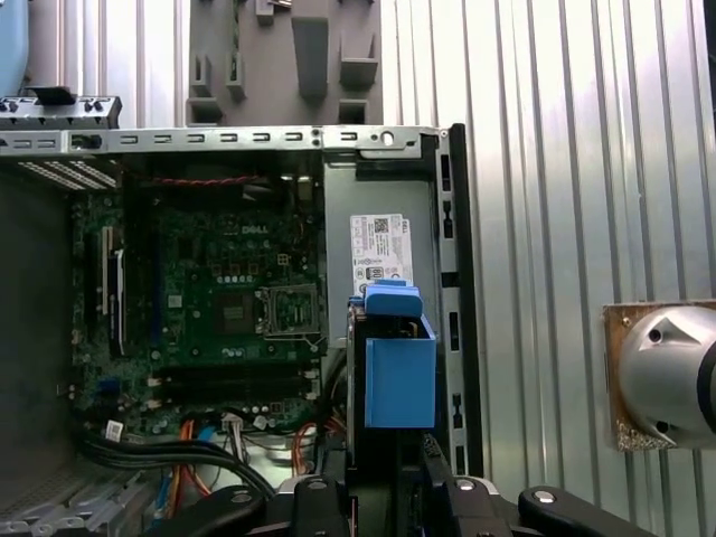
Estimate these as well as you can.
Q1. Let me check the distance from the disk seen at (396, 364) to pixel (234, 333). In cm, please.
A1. 35 cm

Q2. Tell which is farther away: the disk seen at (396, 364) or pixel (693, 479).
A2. pixel (693, 479)

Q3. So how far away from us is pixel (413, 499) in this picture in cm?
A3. 13 cm

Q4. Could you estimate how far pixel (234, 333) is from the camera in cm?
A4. 44 cm

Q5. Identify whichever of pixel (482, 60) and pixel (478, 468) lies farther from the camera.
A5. pixel (482, 60)

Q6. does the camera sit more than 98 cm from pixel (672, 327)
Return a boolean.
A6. false

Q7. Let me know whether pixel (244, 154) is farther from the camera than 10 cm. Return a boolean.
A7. true

